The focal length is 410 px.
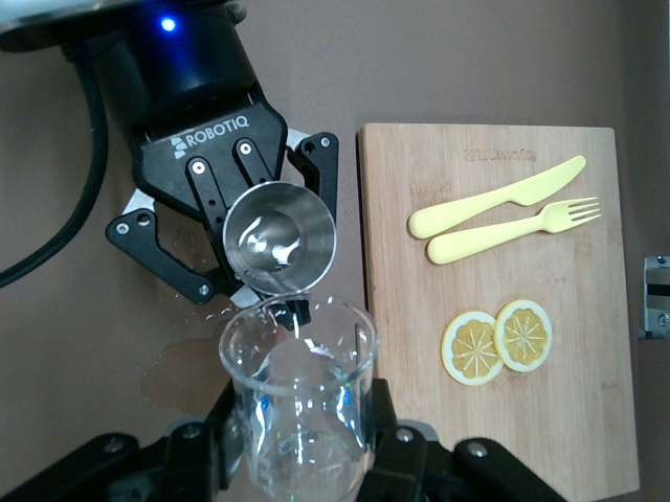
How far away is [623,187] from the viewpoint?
0.378 metres

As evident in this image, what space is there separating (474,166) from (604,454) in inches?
10.89

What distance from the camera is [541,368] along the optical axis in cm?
33.9

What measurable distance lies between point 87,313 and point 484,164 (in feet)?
1.046

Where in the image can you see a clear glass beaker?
(299, 402)

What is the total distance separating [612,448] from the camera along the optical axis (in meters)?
0.354

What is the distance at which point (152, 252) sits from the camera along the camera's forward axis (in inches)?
7.14

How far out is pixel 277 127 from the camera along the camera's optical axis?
0.186 metres

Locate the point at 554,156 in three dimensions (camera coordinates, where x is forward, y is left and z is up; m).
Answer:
(0.345, -0.186, 0.083)

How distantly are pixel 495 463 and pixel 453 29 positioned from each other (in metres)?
0.352

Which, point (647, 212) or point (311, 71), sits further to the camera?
point (647, 212)

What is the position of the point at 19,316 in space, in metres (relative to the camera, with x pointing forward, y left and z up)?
(0.271, 0.215, -0.043)

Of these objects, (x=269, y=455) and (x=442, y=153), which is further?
(x=442, y=153)

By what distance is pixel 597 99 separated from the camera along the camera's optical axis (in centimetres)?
37.6

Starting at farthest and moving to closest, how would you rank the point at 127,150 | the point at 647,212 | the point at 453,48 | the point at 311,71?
the point at 647,212 > the point at 453,48 > the point at 311,71 > the point at 127,150

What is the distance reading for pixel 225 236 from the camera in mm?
164

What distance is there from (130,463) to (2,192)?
0.843ft

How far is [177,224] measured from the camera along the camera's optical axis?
0.964 feet
